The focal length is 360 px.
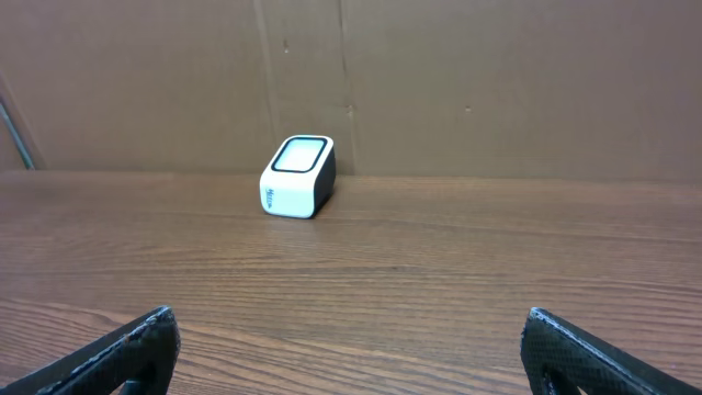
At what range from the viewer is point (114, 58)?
694mm

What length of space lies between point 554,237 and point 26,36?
1.033 meters

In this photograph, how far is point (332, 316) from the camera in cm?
34.8

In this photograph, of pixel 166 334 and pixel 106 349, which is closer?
pixel 106 349

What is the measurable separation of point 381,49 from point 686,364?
50.3 centimetres

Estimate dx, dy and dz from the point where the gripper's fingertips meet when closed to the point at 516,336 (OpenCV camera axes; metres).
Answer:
(0.146, 0.087, 0.212)

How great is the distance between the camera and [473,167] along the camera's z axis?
0.599 meters

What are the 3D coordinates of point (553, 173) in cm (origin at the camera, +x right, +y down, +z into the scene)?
(33.0, -3.5, 56.8)

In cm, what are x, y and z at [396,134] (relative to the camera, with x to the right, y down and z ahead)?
(8.3, -10.5, 60.9)

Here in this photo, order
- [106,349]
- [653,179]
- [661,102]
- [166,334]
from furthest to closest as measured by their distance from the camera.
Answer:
[653,179], [661,102], [166,334], [106,349]

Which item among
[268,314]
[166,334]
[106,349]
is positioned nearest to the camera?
[106,349]

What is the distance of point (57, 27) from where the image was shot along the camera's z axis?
69.8cm

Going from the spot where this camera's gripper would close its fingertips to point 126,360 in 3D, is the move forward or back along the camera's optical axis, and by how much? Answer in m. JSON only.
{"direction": "back", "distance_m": 0.021}

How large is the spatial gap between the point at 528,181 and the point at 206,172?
619 mm

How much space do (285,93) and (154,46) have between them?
0.271 metres

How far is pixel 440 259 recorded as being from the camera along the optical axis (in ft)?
1.356

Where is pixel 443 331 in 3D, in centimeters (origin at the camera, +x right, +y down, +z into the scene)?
(8.6, 12.2, 31.8)

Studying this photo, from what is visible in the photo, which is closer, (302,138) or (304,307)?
(304,307)

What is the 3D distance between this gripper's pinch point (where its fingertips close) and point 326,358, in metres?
0.236

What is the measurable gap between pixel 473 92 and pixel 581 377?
53.7 cm

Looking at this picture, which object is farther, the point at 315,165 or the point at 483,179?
the point at 483,179

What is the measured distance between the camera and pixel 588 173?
1.819ft

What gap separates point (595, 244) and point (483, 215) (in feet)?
0.433

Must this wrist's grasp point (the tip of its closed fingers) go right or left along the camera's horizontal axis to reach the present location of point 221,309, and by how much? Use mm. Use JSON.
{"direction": "left", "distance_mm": 132}

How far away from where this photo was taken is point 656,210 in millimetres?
462

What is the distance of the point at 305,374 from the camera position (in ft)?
0.956

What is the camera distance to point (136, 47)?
67.0 cm
